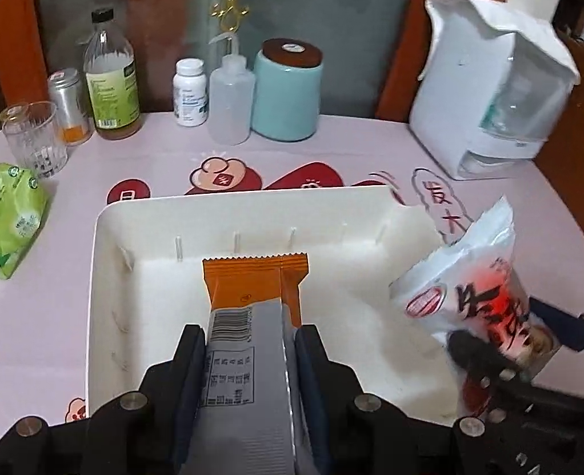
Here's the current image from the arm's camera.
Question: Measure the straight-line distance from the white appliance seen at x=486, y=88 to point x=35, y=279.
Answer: 611 millimeters

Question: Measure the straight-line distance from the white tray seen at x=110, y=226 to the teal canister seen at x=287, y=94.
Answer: 297 millimeters

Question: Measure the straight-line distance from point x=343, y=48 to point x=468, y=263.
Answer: 499 millimeters

